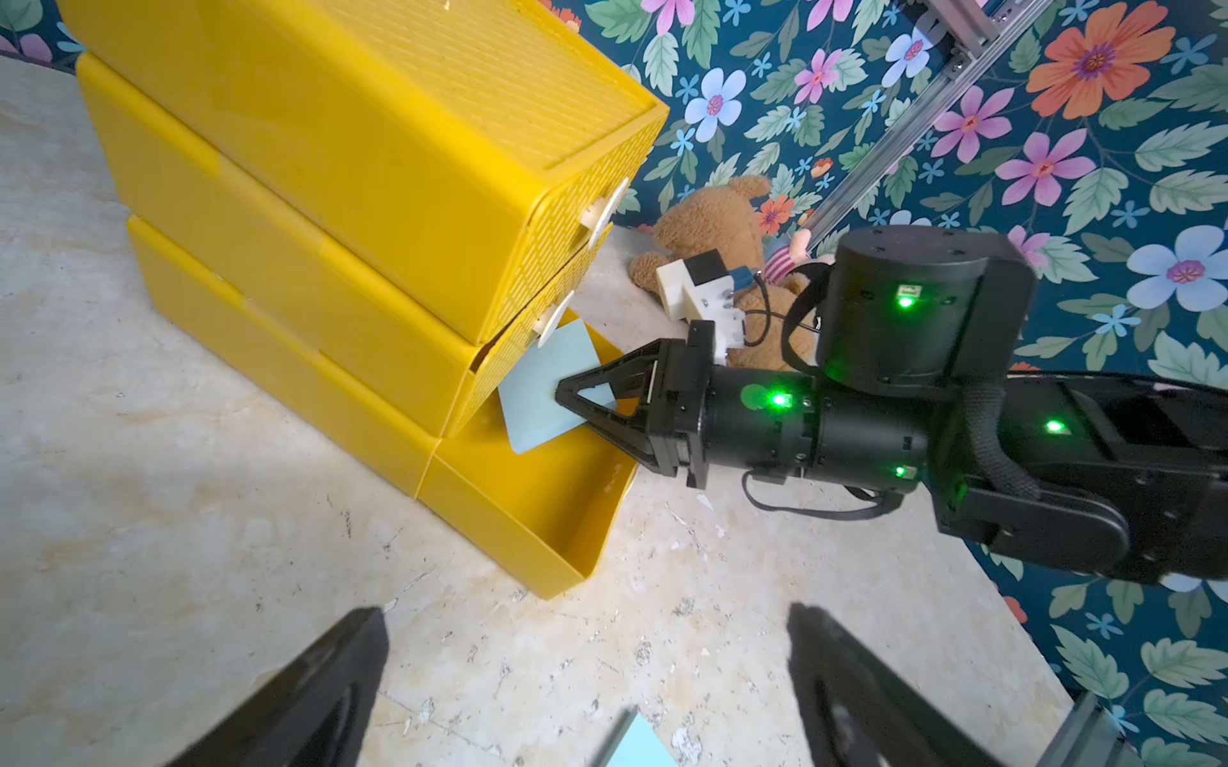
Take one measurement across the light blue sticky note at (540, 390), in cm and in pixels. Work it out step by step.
Real size ~ 7.2 cm
Edges: (502, 410), (600, 361)
Size in pixels = sqrt((600 - 502)**2 + (410 - 361)**2) = 110 px
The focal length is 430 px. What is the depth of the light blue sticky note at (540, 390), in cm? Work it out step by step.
Distance from the camera = focal length * real size / size in pixels = 430 * 7.2 / 110 = 28.1 cm
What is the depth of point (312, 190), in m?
0.17
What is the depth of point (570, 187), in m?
0.16
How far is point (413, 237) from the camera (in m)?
0.16
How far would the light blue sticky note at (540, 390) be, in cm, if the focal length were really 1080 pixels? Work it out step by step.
Distance from the camera = focal length * real size / size in pixels = 1080 * 7.2 / 110 = 70.7 cm
